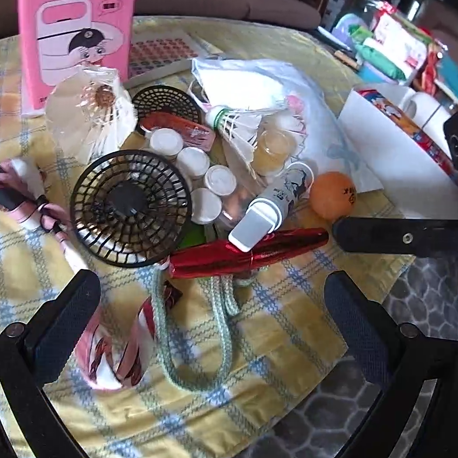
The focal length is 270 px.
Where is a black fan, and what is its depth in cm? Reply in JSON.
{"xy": [130, 207], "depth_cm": 12.6}
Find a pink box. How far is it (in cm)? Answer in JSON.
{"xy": [78, 19], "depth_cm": 16.4}
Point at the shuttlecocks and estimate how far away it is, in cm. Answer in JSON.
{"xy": [235, 124], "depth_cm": 20.3}
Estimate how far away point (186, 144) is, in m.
0.16
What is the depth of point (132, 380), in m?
0.10
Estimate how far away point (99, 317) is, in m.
0.12
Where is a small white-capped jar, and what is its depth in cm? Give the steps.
Position in the image: (194, 162)
Edge pixels: (181, 150), (204, 173)
Apparent size = √((204 - 181)² + (173 - 150)²) = 33 px
Real size ≈ 2.0 cm
Distance = focal length × real size / apparent size = 270 × 2.0 / 33 = 16.4 cm
